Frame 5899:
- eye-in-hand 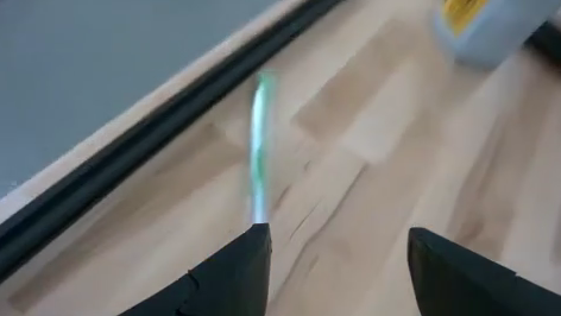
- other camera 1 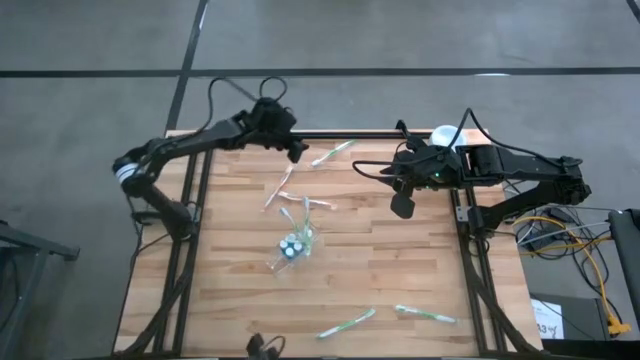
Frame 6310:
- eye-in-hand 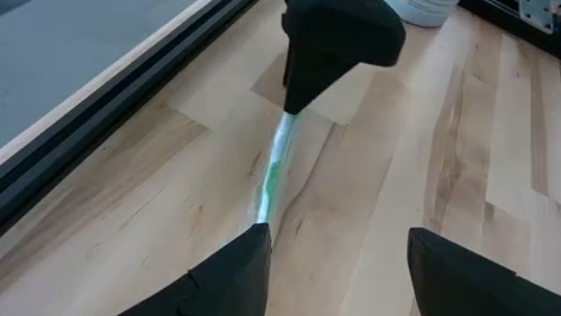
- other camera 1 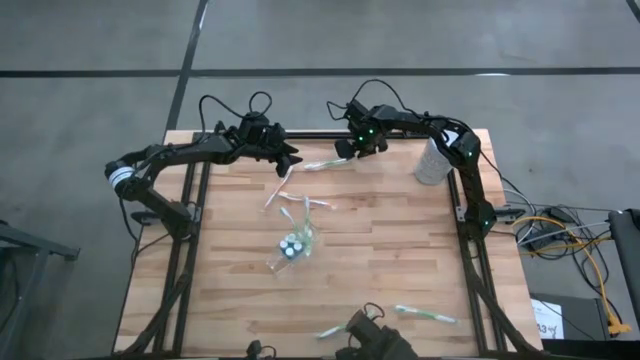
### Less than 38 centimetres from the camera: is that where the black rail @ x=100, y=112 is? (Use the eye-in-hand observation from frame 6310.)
yep

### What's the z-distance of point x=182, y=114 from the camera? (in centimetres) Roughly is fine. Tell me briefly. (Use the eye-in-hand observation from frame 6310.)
About 29 centimetres from the camera.

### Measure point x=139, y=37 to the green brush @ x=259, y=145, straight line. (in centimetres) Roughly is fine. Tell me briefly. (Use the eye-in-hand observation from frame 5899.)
The distance is about 129 centimetres.

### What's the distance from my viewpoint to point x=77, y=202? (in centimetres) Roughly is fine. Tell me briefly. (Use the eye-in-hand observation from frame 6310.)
23 centimetres.

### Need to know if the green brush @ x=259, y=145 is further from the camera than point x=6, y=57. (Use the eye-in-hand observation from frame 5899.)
nope

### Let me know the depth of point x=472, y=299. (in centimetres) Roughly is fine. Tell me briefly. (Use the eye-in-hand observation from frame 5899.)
The camera is 7 centimetres from point x=472, y=299.

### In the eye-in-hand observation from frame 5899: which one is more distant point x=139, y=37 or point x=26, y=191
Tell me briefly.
Point x=139, y=37 is more distant.

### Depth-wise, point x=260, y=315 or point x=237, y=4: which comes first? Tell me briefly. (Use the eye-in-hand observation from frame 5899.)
It's point x=260, y=315.

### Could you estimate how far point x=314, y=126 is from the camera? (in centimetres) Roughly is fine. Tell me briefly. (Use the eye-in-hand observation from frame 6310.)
Maybe 32 centimetres.

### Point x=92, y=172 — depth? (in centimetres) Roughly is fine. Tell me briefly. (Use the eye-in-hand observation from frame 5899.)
26 centimetres.

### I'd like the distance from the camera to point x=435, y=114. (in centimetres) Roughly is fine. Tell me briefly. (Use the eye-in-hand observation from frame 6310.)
Approximately 37 centimetres.

